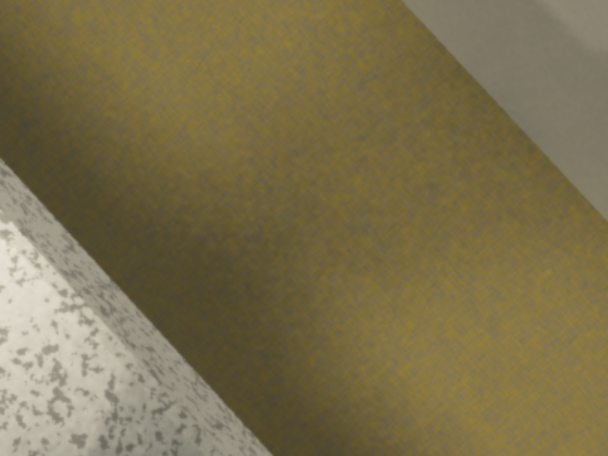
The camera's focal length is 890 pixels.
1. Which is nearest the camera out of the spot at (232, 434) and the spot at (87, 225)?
spot at (232, 434)
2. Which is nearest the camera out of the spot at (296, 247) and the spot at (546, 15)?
spot at (546, 15)
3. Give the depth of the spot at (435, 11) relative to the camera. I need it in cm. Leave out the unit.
81.0
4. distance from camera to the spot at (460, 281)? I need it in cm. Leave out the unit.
86.9
